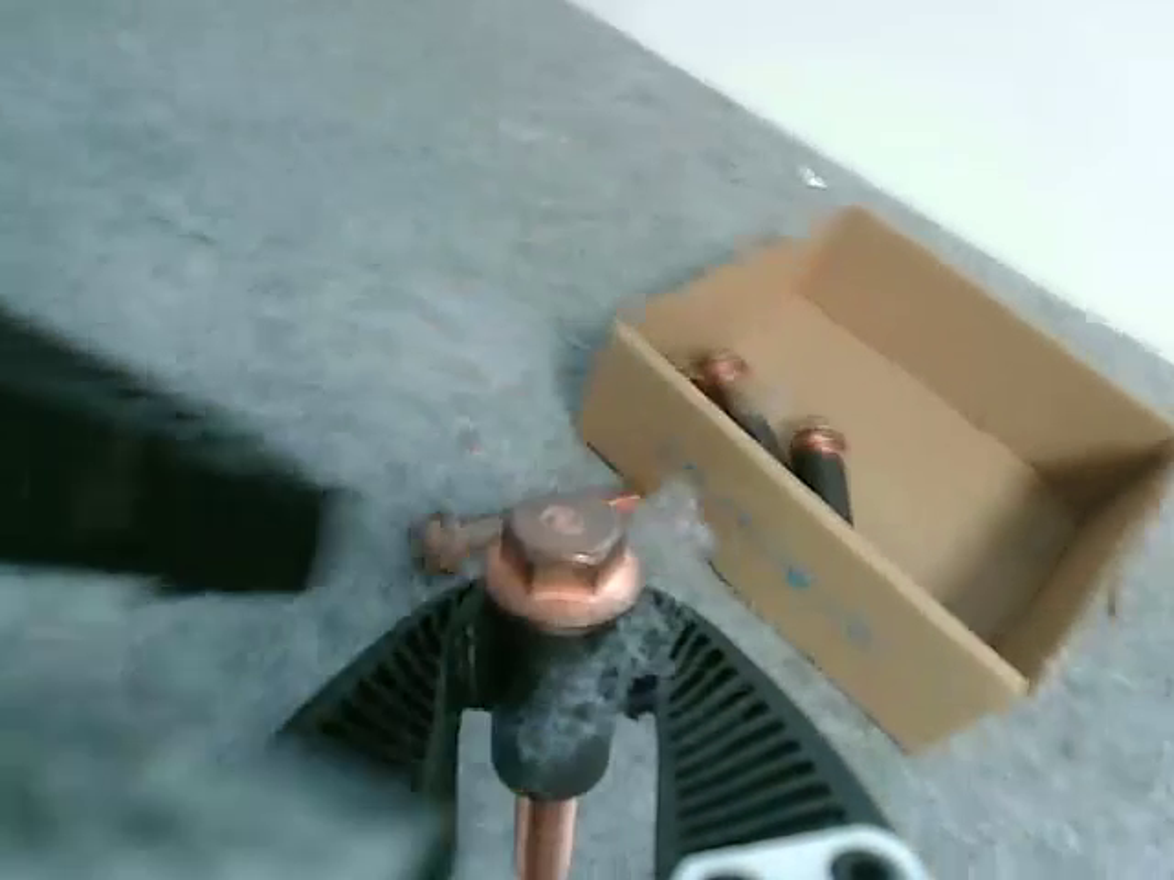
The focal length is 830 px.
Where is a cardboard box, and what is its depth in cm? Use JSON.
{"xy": [1004, 468], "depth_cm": 33.5}
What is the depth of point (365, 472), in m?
0.26
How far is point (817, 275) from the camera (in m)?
0.35
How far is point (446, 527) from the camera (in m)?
0.25
